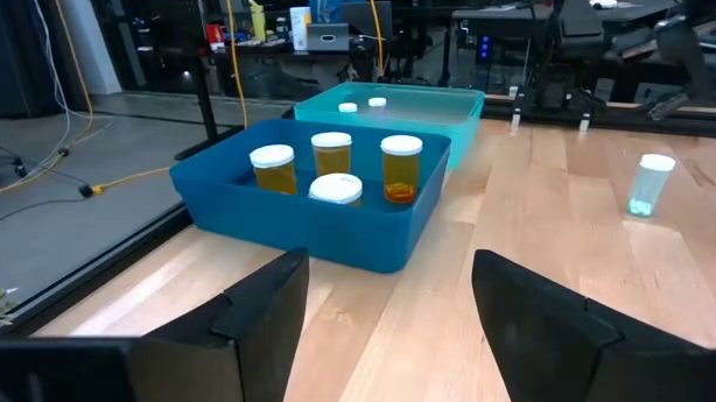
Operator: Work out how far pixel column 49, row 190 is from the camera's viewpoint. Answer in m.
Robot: 2.244 m or so.
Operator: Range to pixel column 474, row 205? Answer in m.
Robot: Close to 0.426 m.
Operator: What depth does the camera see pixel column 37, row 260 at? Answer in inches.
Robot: The camera is 65.2 in from pixel column 37, row 260.
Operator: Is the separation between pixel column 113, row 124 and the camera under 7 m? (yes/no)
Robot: Yes
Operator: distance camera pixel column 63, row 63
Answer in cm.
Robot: Pixel column 63, row 63 sits about 354.0 cm away.
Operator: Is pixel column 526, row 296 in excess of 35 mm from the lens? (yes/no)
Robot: Yes
